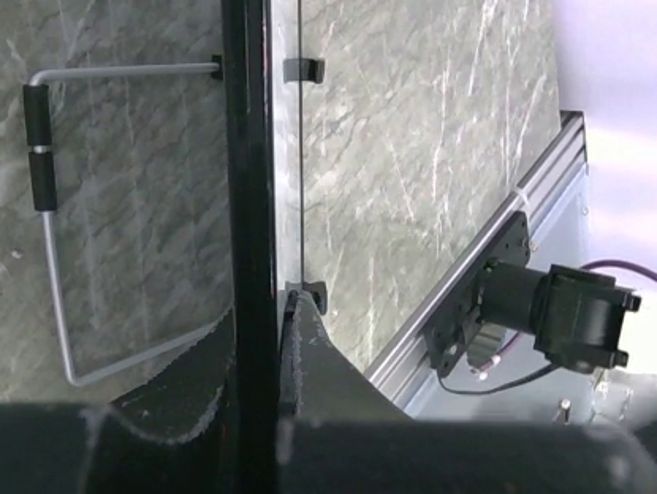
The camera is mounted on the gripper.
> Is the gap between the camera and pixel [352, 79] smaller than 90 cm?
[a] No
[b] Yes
b
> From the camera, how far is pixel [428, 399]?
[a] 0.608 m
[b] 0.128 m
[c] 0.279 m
a
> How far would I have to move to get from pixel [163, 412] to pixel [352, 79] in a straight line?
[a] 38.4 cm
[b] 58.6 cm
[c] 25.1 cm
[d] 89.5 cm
a
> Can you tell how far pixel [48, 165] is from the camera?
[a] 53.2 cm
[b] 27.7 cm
b
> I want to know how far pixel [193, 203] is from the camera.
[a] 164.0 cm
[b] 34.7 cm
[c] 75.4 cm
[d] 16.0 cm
b
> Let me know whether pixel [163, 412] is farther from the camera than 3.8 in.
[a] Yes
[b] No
b
